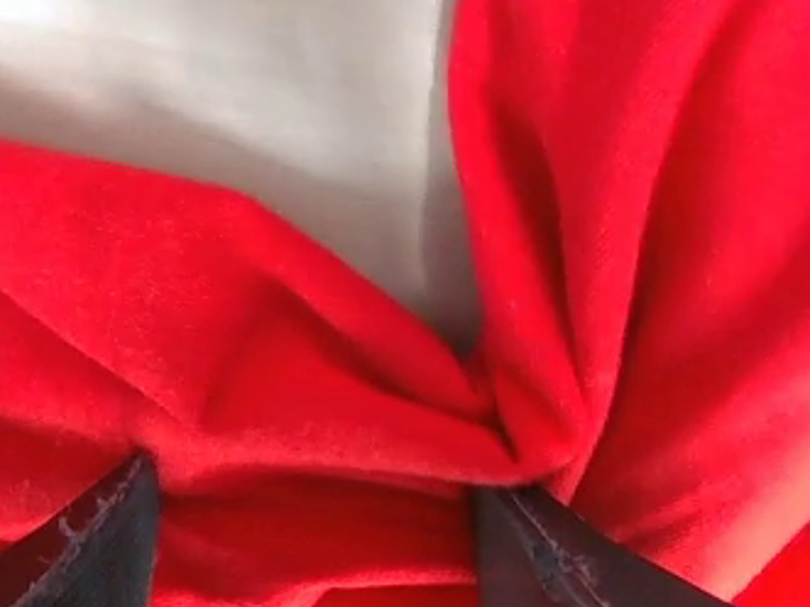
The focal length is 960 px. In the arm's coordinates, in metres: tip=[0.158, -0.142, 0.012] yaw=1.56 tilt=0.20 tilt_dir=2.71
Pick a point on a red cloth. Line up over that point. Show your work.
Red cloth: at (789, 57)
Spot straight below the gripper: (320, 480)
Error right in the picture ≈ 0.054 m
Error up in the picture ≈ 0.067 m
Picture right, in the arm's axes = (cos(yaw), sin(yaw)) = (cos(1.56), sin(1.56)) = (0.011, 1.000)
Picture up, in the arm's axes = (-sin(yaw), cos(yaw)) = (-1.000, 0.011)
Move = error right × picture right + error up × picture up = 0.054 × (0.011, 1.000) + 0.067 × (-1.000, 0.011) = (-0.066, 0.055) m
New position = tip + move = (0.158, -0.142) + (-0.066, 0.055) = (0.092, -0.087) m
Distance to move = √((-0.066)² + 0.055²) = 0.086 m
Lined up to begin with (within 0.02 m)? 0.086 ≥ 0.02, so no
